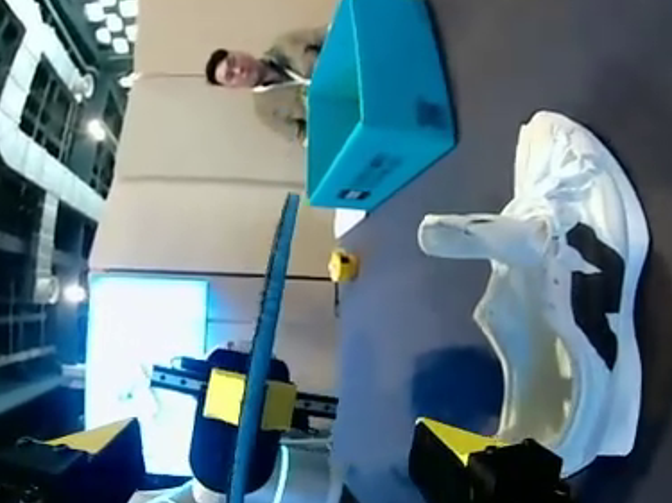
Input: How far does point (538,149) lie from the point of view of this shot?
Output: about 0.26 m
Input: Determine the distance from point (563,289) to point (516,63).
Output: about 0.29 m
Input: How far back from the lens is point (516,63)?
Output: about 0.36 m
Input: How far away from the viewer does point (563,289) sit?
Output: about 0.21 m
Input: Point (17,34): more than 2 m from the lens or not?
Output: yes
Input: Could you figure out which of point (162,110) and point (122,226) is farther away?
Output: point (162,110)
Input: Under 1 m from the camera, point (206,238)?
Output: no
